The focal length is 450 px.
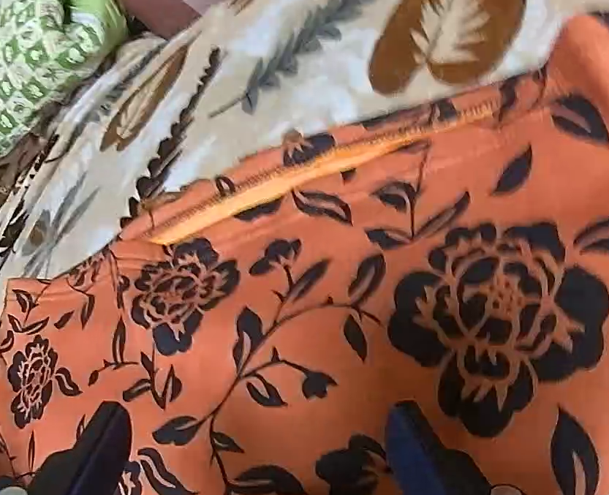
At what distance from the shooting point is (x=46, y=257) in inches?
17.64

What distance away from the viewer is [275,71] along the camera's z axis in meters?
0.34

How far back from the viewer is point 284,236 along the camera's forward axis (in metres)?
0.23

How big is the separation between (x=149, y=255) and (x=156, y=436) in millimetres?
124

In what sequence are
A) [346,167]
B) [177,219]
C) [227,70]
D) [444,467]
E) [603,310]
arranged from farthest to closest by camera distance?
[227,70]
[177,219]
[346,167]
[603,310]
[444,467]

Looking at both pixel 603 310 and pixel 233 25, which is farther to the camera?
pixel 233 25

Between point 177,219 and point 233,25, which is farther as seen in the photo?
point 233,25

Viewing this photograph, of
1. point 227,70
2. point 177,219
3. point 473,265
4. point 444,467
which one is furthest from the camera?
point 227,70

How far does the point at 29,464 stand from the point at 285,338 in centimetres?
24.0

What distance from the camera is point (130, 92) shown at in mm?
521

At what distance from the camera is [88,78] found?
555mm

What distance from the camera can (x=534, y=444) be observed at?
12.1cm

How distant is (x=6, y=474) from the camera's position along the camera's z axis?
270 millimetres

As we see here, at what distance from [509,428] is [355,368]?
67mm

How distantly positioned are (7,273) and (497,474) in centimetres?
61.5

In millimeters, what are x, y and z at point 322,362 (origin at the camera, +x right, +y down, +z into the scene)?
(8, 47, 182)

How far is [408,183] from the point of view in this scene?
205 mm

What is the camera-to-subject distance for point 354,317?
0.609ft

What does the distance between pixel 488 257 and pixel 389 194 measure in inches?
2.42

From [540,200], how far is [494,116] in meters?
0.05

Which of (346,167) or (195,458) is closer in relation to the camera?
(195,458)

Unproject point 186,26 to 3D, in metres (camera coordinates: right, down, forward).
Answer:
(-0.157, -0.314, 0.563)

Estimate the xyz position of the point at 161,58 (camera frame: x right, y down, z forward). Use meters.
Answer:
(-0.176, -0.246, 0.519)
